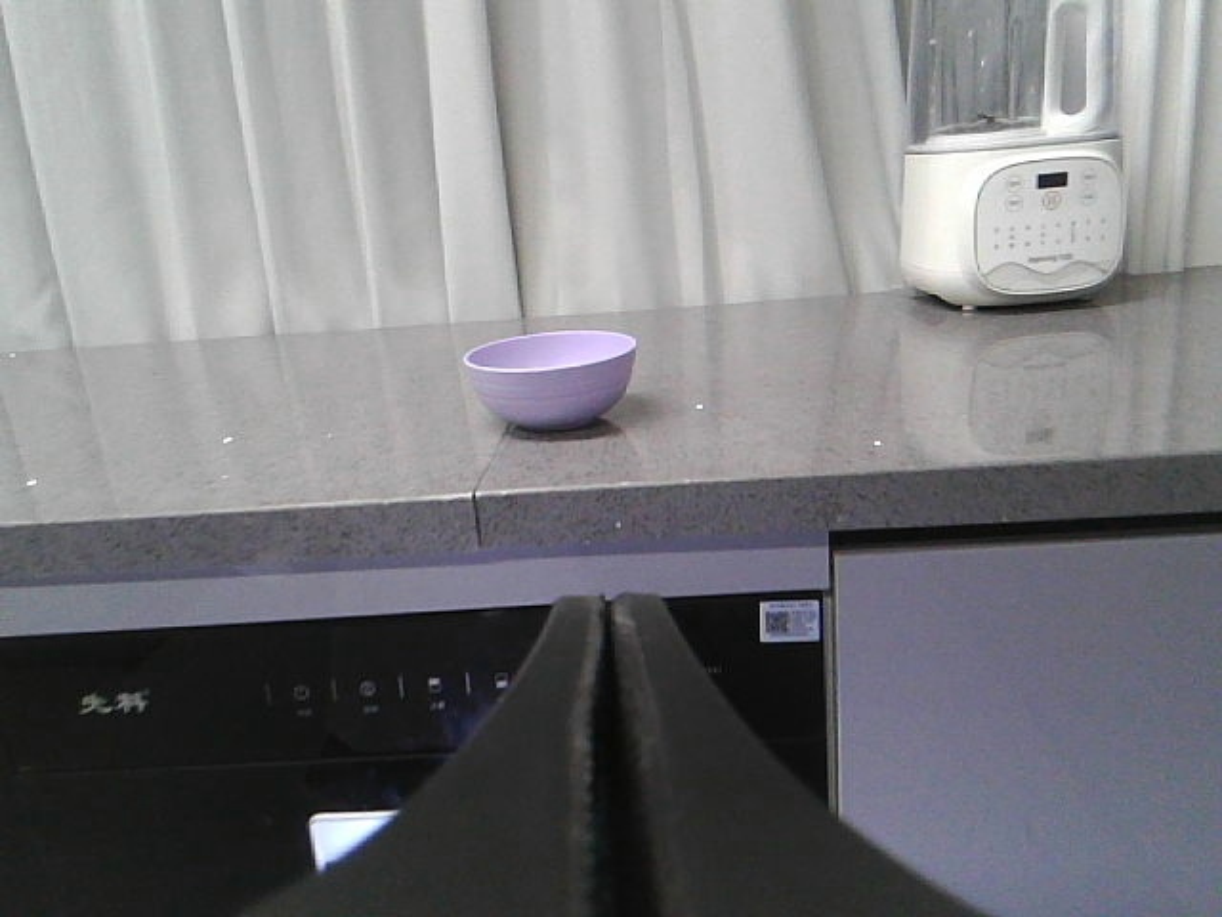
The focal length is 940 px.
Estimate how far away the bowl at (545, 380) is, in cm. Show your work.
Actual size: about 11.8 cm
Opposite edges: (470, 380), (629, 380)
Size in the image = 629 - 470 = 159 px
Distance = focal length * actual size / size in the image = 940 * 11.8 / 159 = 69.8 cm
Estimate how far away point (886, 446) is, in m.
0.628
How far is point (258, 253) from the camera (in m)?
1.226
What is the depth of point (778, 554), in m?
0.618
